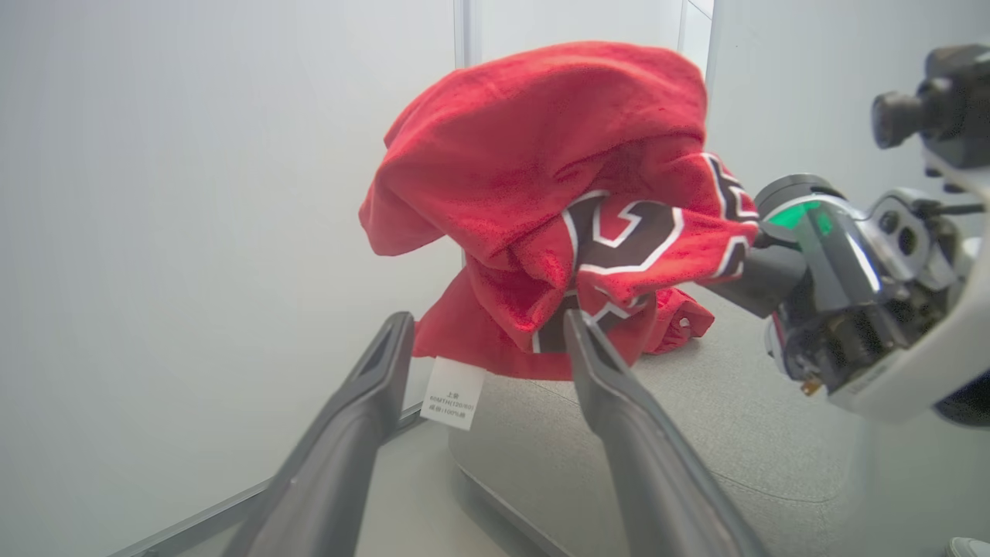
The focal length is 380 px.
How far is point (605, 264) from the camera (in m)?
0.120
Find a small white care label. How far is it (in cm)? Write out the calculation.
Location: (453, 392)
Endpoints: (445, 424), (462, 363)
Size in pixels = √((462 − 445)² + (424 − 363)²) = 63 px
Actual size ≈ 2.7 cm
Depth = focal length × actual size ÷ size in pixels = 380 × 2.7 ÷ 63 = 16.3 cm
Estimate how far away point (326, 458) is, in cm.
6.1
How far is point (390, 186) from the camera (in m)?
0.139
